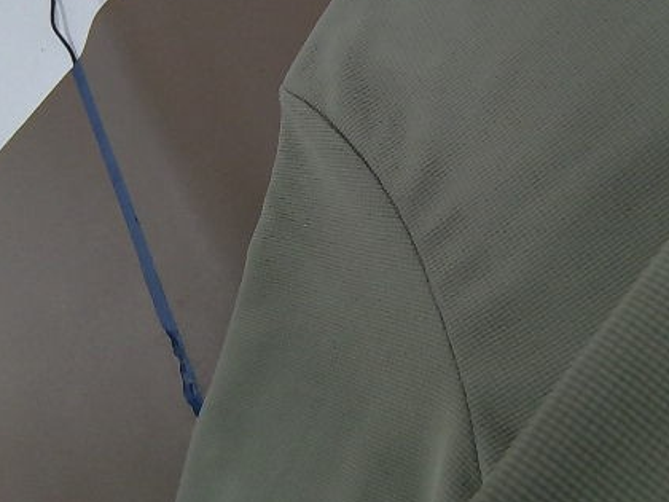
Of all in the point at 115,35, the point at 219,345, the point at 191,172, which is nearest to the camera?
the point at 219,345

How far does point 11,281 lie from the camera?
19.64 inches

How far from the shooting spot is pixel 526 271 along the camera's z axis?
28.6 cm

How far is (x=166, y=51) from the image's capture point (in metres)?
0.432

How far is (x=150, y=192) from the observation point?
1.400ft

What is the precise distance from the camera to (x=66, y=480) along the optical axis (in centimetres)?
44.1

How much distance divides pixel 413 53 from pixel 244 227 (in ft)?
0.406

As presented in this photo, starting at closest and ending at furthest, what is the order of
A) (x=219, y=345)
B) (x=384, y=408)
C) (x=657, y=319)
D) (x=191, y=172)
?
(x=657, y=319), (x=384, y=408), (x=219, y=345), (x=191, y=172)

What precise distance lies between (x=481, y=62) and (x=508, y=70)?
0.044 ft

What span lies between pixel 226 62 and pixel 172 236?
10.0 cm

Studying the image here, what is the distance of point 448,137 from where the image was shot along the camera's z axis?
313 mm

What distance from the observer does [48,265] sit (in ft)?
1.564

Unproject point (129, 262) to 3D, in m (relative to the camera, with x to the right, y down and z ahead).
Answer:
(-0.118, 0.006, 0.431)

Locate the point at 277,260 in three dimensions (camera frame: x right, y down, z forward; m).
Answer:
(-0.028, 0.005, 0.362)

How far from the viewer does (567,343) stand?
0.273 meters

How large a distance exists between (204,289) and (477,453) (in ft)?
0.564

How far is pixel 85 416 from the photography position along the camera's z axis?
17.23 inches

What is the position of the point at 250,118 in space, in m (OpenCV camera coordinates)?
(-0.044, -0.069, 0.387)

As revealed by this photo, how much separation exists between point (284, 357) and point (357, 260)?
60mm

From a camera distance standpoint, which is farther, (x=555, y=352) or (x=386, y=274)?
(x=386, y=274)

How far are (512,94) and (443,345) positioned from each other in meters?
0.107

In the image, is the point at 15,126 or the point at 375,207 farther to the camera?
the point at 15,126

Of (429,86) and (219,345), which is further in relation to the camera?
(219,345)
